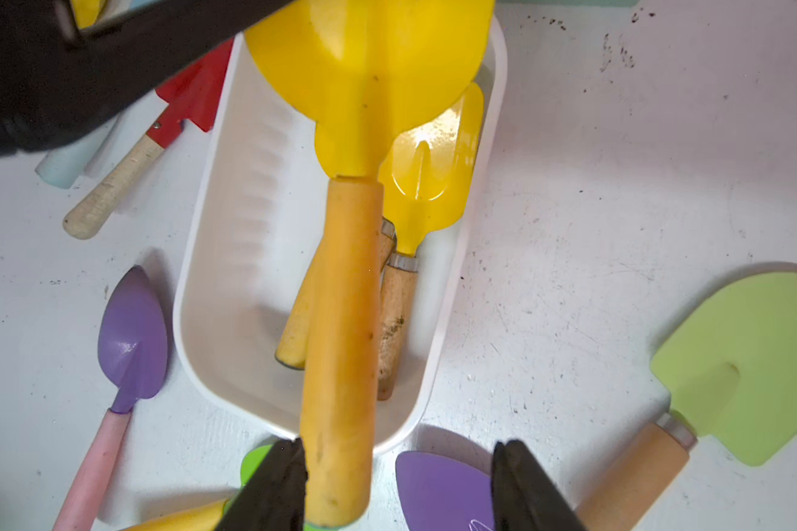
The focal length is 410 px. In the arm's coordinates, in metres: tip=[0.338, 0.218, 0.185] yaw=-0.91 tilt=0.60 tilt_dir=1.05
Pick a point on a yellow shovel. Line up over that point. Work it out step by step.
Yellow shovel: pixel (367, 54)
Going straight down, the gripper lands at: (476, 343)
Offset right in the image ≈ -0.022 m
Offset up in the image ≈ 0.109 m
Image right, in the arm's axes = (cos(yaw), sin(yaw)) = (cos(-0.91), sin(-0.91)) = (0.614, -0.790)
Image up, in the arm's axes = (-sin(yaw), cos(yaw)) = (0.790, 0.614)
Move = offset right × image right + offset up × image up = -0.022 × (0.614, -0.790) + 0.109 × (0.790, 0.614) = (0.073, 0.084) m
Target = tip + move = (0.338, 0.218) + (0.073, 0.084) = (0.411, 0.302) m
Distance to move = √(0.073² + 0.084²) = 0.111 m
Lined up to begin with (within 0.02 m)? 0.111 ≥ 0.02, so no
